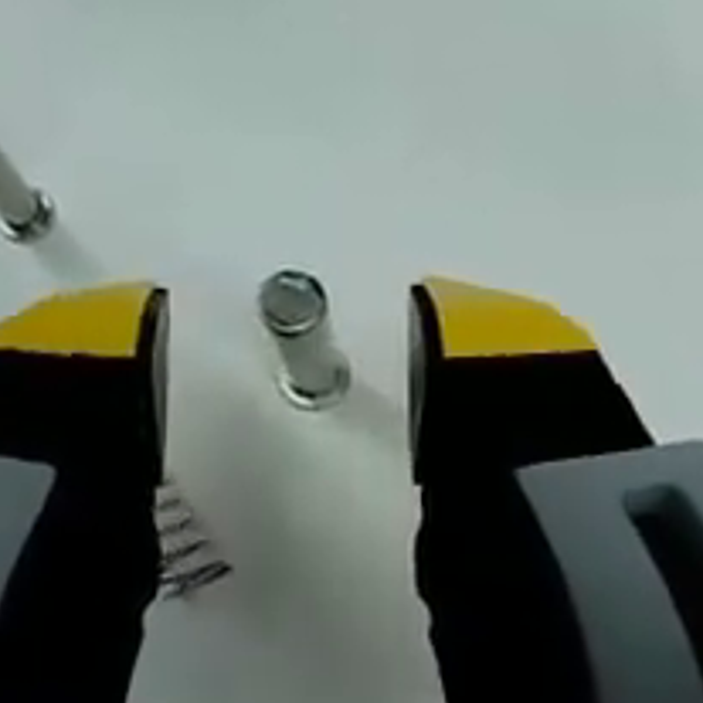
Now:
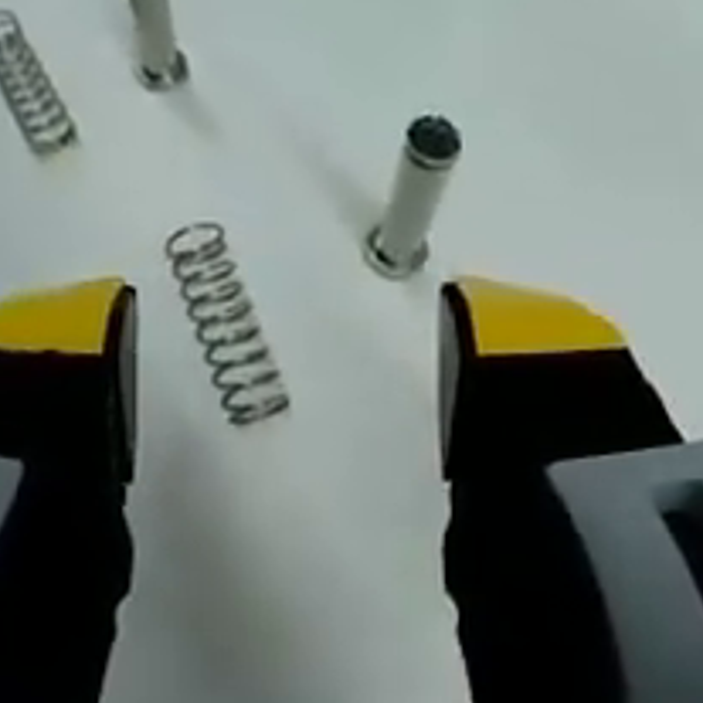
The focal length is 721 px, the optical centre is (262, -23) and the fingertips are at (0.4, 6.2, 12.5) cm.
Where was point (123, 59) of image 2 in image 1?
out of view
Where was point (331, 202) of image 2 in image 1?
[233, 333]
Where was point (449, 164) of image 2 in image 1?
[317, 322]
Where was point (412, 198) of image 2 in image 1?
[296, 355]
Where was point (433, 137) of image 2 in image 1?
[292, 298]
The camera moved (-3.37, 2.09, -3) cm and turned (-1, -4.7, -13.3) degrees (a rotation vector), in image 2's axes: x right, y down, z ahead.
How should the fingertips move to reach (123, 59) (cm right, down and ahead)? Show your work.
In image 1: out of view, so can't triangulate
Depth by eye ≈ 23.2 cm
Right of the camera = (x - centre x) × depth / focal length = (123 - 262) × 23.2 / 721 = -4.5 cm
Down from the camera = (y - centre y) × depth / focal length = (59 - (-23)) × 23.2 / 721 = 2.6 cm
Offset = (right, down, depth) - fingertips = (-4.5, 2.6, 23.2) - (0.4, 6.2, 12.5) = (-4.9, -3.6, 10.7) cm
Between the fingers? no
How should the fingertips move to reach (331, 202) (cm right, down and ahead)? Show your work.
In image 1: (233, 333)
Lens distortion: too large to triangulate
Depth by eye ≈ 19.4 cm
Right of the camera ≈ 1.9 cm
Down from the camera ≈ 6.3 cm
Offset = (right, down, depth) - fingertips = (1.9, 6.3, 19.4) - (0.4, 6.2, 12.5) = (1.5, 0.1, 6.9) cm
Between the fingers? no
